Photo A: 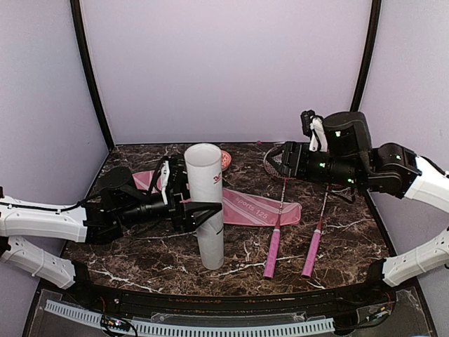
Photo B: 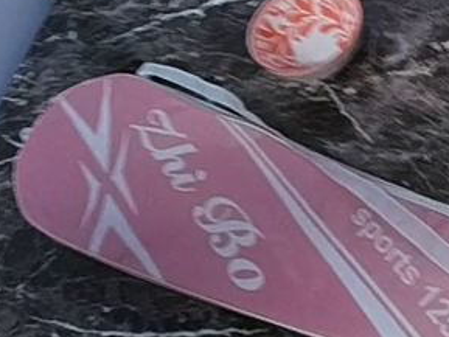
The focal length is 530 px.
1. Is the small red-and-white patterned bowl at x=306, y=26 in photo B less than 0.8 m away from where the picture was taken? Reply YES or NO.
YES
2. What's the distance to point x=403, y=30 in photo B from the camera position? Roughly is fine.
0.50 m
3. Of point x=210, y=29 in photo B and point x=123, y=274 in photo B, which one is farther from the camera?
Point x=210, y=29 in photo B
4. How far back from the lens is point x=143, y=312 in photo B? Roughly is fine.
0.49 m
